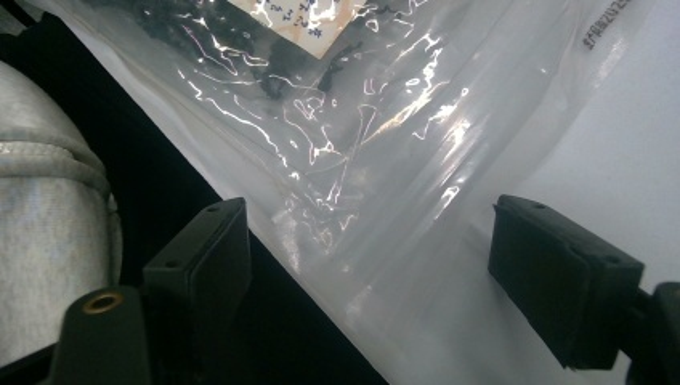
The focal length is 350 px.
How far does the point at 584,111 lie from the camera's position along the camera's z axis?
130 mm

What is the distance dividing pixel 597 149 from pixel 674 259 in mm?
42

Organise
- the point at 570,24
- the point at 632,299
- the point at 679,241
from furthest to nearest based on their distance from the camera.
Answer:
1. the point at 570,24
2. the point at 679,241
3. the point at 632,299

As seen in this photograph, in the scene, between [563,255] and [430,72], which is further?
[430,72]

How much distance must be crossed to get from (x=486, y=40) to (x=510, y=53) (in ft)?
0.036

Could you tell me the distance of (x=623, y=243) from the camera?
114 millimetres

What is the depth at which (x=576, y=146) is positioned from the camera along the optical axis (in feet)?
0.415

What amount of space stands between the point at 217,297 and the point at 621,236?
12.6cm

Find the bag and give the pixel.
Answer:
(321, 97)

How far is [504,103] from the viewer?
0.434ft

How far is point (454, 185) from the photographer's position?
4.98 inches

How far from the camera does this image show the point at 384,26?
145 mm

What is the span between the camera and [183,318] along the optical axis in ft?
0.210

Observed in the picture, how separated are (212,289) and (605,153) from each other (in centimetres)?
13.7

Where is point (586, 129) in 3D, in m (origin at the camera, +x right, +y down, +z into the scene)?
(0.091, -0.023, 0.128)

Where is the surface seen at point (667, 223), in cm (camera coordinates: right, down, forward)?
(10.8, 1.0, 11.4)

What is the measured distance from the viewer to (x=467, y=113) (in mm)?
132

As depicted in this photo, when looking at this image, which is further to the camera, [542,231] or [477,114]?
[477,114]
